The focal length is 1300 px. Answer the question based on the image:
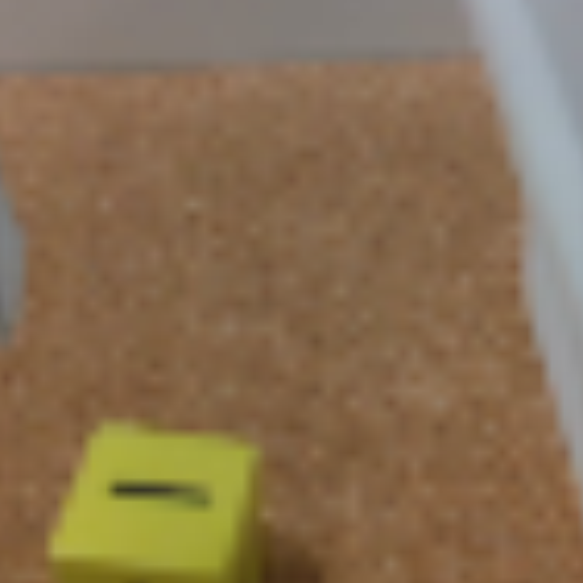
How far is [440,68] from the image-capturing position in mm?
433

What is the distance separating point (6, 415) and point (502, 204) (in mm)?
152

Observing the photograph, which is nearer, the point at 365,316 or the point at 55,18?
the point at 365,316

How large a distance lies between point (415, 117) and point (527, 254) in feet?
0.330

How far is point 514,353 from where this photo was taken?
13.02 inches

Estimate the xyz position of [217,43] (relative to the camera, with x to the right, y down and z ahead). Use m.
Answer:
(-0.025, -0.084, 0.437)

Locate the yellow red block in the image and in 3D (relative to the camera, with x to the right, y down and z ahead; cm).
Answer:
(167, 539), at (-2.3, 4.6, 24.6)

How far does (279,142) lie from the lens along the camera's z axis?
0.400 m

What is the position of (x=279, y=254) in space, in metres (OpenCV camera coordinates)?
(-0.003, -0.010, 0.360)

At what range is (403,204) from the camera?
0.377 metres

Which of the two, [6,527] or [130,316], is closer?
[6,527]

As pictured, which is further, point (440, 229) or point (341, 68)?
point (341, 68)

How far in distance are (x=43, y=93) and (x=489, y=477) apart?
0.674 ft

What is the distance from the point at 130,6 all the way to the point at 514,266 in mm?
162

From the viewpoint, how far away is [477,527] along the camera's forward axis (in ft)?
0.951

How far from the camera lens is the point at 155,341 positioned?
33.6 centimetres

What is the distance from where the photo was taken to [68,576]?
0.249 meters

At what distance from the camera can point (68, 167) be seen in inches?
15.43
